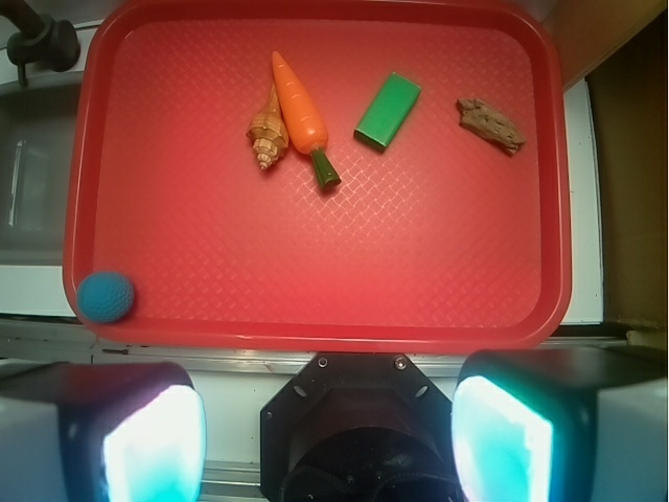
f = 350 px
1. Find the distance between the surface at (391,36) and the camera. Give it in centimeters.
30.3 centimeters
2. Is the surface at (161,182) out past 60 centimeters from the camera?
no
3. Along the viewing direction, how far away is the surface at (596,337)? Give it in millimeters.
283 millimeters
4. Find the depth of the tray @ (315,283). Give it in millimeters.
284 millimeters
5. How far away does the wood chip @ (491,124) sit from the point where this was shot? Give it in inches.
11.3 inches
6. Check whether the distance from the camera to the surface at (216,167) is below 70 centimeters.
yes
